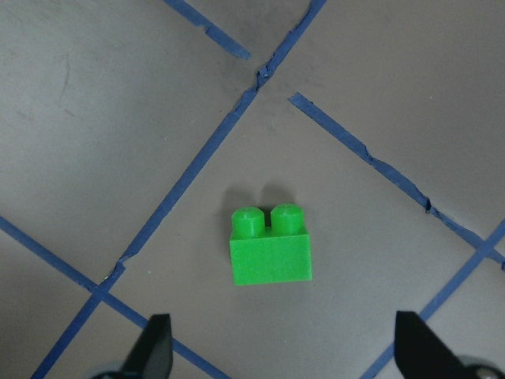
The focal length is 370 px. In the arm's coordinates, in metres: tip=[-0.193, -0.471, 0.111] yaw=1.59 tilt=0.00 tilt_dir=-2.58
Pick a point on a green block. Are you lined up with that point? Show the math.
Green block: at (268, 247)
Spot straight below the gripper: (271, 255)
Gap right in the image ~ -0.002 m
Gap up in the image ~ 0.006 m
Image right, in the arm's axes = (cos(yaw), sin(yaw)) = (cos(1.59), sin(1.59)) = (-0.019, 1.000)
Image up, in the arm's axes = (-sin(yaw), cos(yaw)) = (-1.000, -0.019)
Move = gap right * image right + gap up * image up = -0.002 * (-0.019, 1.000) + 0.006 * (-1.000, -0.019) = (-0.006, -0.002) m
New position = tip + move = (-0.193, -0.471) + (-0.006, -0.002) = (-0.199, -0.473) m
Length of the move = sqrt((-0.006)**2 + (-0.002)**2) = 0.006 m
Lined up (within 0.02 m)? 0.006 < 0.02, so yes
